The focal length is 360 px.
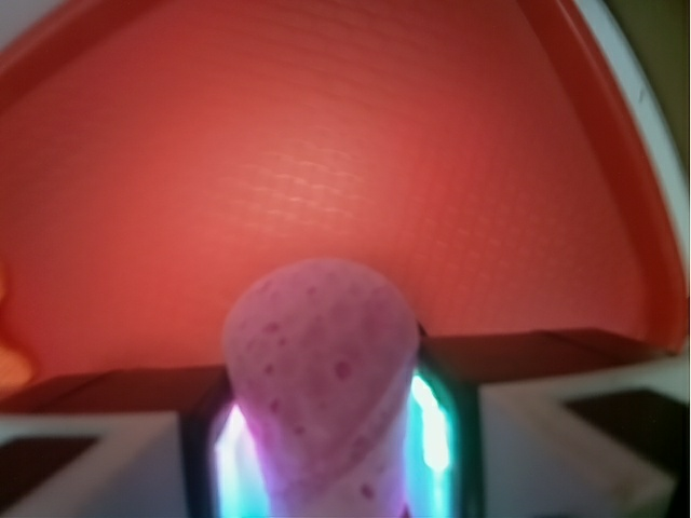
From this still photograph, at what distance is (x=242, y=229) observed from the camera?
0.17 meters

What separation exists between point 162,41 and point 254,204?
0.09 meters

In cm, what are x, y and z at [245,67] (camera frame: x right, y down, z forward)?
(-4.0, -9.4, 16.7)

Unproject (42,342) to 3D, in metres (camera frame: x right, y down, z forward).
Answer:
(-0.151, 0.041, 0.177)

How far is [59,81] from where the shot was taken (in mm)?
164

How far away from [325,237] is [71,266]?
13.0cm

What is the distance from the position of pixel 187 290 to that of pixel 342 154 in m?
0.10

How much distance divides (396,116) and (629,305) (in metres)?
0.16

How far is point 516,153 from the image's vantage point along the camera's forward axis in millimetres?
175

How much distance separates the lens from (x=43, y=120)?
166 millimetres

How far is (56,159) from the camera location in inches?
6.63

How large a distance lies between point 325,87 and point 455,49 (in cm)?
6.7

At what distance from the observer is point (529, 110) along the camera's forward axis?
0.568 feet

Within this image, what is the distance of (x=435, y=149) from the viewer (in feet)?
0.57

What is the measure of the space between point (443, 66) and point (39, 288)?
23.4 centimetres

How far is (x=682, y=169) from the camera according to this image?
0.607 ft

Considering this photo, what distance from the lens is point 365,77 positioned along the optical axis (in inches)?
6.67

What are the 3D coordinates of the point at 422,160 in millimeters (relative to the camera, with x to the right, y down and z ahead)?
(47, -51, 175)
